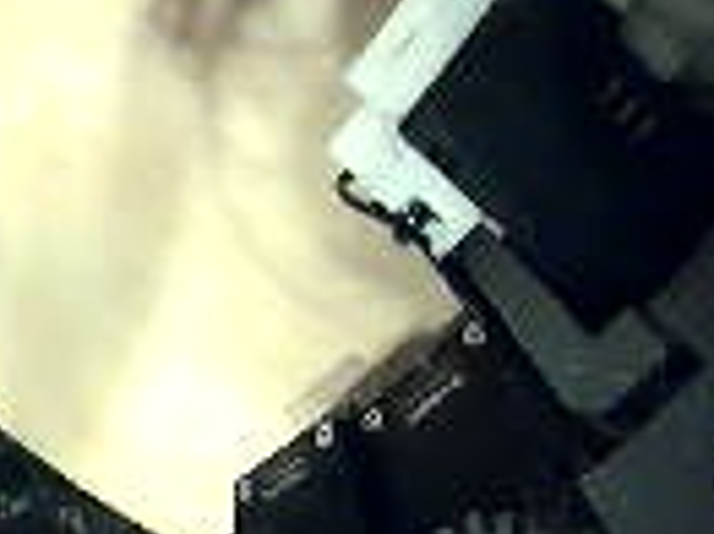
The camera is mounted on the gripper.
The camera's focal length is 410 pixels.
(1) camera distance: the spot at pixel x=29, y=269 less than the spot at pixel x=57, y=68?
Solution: Nope.
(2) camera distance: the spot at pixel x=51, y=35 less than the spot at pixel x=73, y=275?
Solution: Yep.
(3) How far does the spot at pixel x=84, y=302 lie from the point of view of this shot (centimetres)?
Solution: 10.5 cm.
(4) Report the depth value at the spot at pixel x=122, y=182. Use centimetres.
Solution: 8.8 cm.
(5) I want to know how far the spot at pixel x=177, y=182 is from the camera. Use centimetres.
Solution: 8.8 cm.
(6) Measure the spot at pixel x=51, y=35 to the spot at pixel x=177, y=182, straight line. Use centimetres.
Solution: 5.1 cm.
